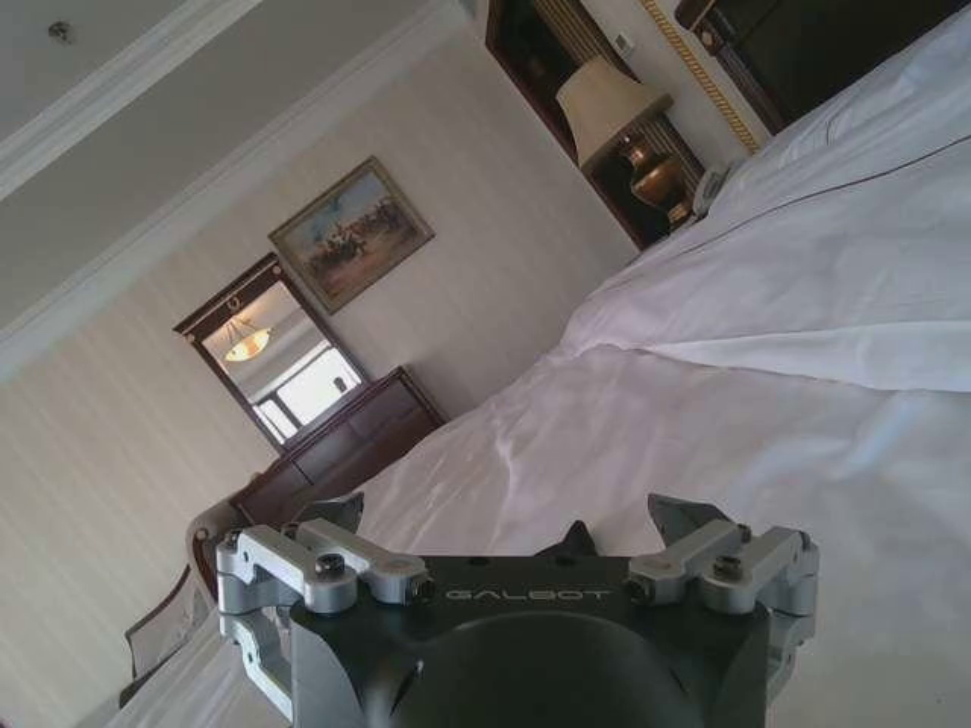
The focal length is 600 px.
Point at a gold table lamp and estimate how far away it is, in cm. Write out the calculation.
Location: (604, 105)
Endpoints: (560, 91), (680, 168)
Size in the image = sqrt((680 - 560)^2 + (168 - 91)^2) = 143 px
Actual size ≈ 56.2 cm
Depth = focal length * actual size / size in the image = 600 * 56.2 / 143 = 235.8 cm
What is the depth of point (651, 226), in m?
3.508
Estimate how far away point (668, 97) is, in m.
2.249
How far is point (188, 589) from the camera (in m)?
3.398
